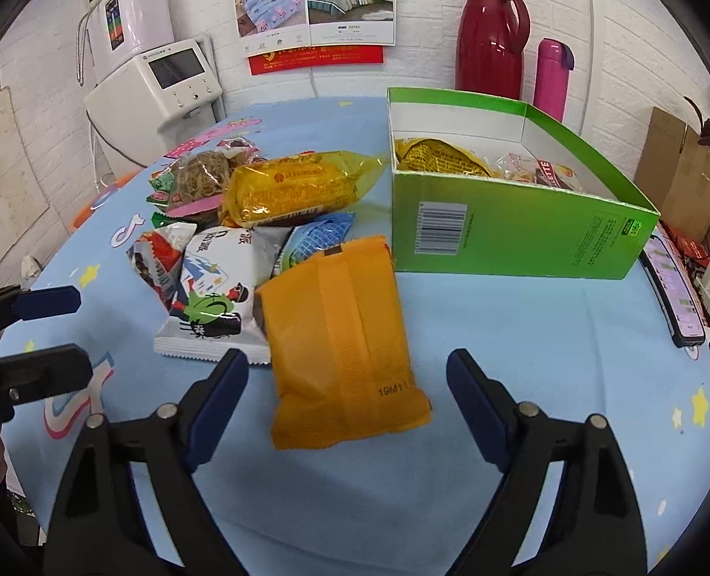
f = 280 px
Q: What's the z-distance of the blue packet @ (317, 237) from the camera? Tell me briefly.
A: In this image, the depth of the blue packet @ (317, 237) is roughly 15.7 centimetres.
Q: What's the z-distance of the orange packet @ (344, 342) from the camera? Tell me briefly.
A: In this image, the depth of the orange packet @ (344, 342) is roughly 10.9 centimetres.
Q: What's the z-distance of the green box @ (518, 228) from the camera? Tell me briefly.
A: In this image, the depth of the green box @ (518, 228) is roughly 13.8 centimetres.
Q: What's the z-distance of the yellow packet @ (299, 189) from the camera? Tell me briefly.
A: In this image, the depth of the yellow packet @ (299, 189) is roughly 15.5 centimetres.
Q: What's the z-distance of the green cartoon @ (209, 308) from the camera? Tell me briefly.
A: In this image, the depth of the green cartoon @ (209, 308) is roughly 13.4 centimetres.
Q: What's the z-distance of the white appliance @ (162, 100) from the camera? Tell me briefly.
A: In this image, the depth of the white appliance @ (162, 100) is roughly 43.2 centimetres.
